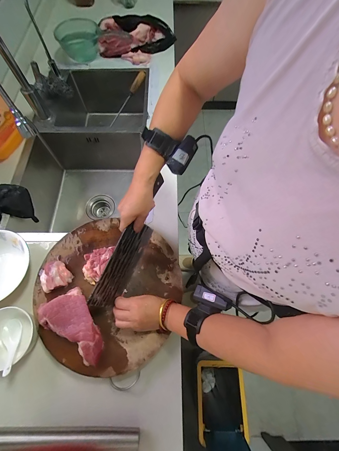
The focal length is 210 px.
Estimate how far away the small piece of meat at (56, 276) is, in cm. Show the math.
Edges: (40, 285), (71, 273)
True size ≈ 7.5 cm
Apparent size = √((71 − 40)² + (285 − 273)²) = 33 px
Distance = focal length × true size / apparent size = 210 × 7.5 / 33 = 47.7 cm
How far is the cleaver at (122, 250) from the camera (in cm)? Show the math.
Edges: (161, 174), (91, 308)
True size ≈ 34.1 cm
Apparent size = √((161 − 91)² + (308 − 174)²) = 151 px
Distance = focal length × true size / apparent size = 210 × 34.1 / 151 = 47.4 cm
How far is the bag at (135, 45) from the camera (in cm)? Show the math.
Edges: (99, 43), (175, 41)
True size ≈ 32.5 cm
Apparent size = √((175 − 99)² + (43 − 41)²) = 76 px
Distance = focal length × true size / apparent size = 210 × 32.5 / 76 = 89.8 cm
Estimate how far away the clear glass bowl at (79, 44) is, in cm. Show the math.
Edges: (53, 32), (100, 32)
True size ≈ 19.7 cm
Apparent size = 100 − 53 = 47 px
Distance = focal length × true size / apparent size = 210 × 19.7 / 47 = 88.0 cm
